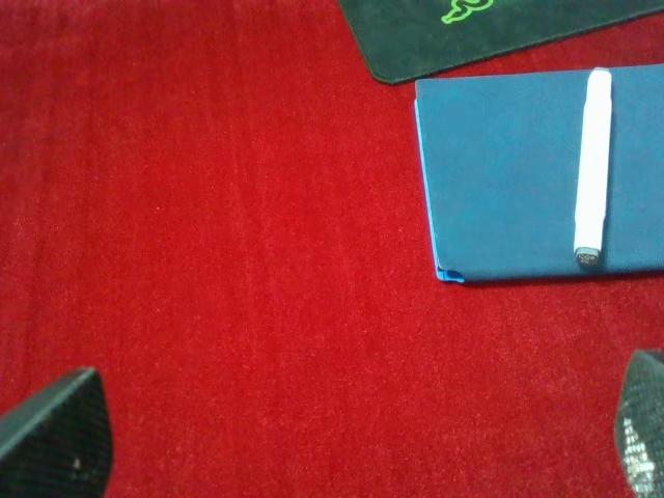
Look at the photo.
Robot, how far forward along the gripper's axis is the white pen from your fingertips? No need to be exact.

301 millimetres

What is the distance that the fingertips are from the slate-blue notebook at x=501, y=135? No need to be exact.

333 millimetres

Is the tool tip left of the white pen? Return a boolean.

true

